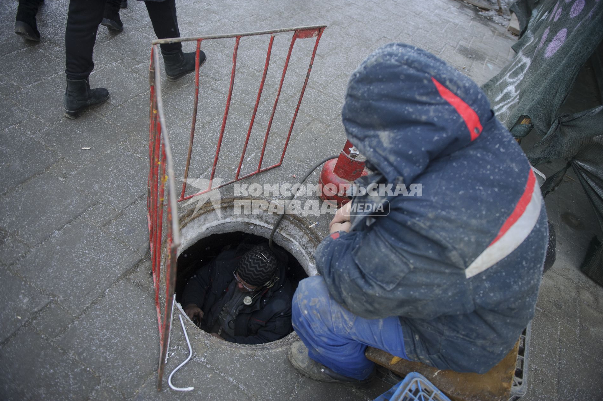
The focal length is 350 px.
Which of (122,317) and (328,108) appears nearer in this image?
(122,317)

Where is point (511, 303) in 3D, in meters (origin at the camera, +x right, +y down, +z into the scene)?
(0.83, 0.41, 1.41)

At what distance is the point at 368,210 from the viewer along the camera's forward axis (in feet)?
4.98

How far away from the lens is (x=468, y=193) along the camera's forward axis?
128 cm

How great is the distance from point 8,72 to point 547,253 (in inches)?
188

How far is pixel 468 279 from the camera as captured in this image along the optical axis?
135 cm

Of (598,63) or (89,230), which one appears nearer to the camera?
(89,230)

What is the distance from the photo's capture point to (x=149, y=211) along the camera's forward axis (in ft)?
8.01

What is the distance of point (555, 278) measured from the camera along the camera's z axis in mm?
3009

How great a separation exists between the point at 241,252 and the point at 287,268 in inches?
22.1

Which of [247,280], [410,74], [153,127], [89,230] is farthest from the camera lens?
[247,280]

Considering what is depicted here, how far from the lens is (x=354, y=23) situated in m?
5.69

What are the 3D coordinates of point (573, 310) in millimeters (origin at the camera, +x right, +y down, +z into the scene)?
(2159, 870, 2816)

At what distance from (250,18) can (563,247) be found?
186 inches

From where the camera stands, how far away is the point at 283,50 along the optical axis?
4567mm

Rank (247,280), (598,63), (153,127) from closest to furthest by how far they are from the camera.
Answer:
(153,127) → (247,280) → (598,63)

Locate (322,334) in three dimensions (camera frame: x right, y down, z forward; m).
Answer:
(0.11, 0.71, 1.88)

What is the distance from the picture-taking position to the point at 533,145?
329cm

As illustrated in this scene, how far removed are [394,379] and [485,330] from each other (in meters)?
0.78

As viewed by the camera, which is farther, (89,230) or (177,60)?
(177,60)

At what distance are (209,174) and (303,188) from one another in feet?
2.63

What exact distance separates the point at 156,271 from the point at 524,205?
187cm

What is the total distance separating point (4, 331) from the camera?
1919 millimetres
